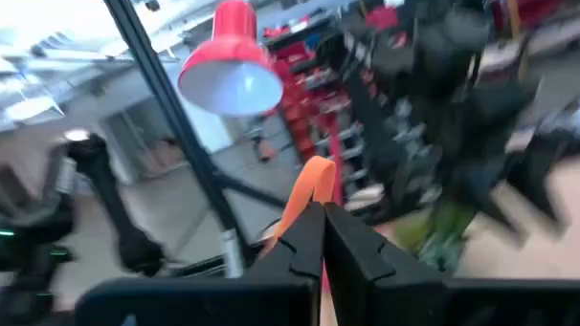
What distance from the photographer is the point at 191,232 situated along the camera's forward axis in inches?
134.19

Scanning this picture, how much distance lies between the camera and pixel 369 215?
66.7 centimetres

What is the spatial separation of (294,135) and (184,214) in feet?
6.805

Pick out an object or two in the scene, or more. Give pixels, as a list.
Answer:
- orange rubber band [312, 183]

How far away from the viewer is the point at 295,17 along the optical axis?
4.179 metres

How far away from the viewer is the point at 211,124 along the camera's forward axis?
4991 millimetres

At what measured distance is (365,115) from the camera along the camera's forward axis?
0.619 meters

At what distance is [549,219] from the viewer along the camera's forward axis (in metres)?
0.273

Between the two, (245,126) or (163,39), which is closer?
(163,39)

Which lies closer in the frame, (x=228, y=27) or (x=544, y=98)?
(x=228, y=27)

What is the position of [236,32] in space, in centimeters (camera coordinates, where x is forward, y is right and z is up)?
(37.2, -6.4, 15.6)

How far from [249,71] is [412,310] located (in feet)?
1.121

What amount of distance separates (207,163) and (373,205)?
1.235 ft

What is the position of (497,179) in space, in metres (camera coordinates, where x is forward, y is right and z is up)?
(0.306, 0.206, -0.016)

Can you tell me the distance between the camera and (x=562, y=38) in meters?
1.971

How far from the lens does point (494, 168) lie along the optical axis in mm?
303

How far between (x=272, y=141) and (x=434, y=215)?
7.857 feet

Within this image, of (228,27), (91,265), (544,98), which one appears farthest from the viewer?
(91,265)
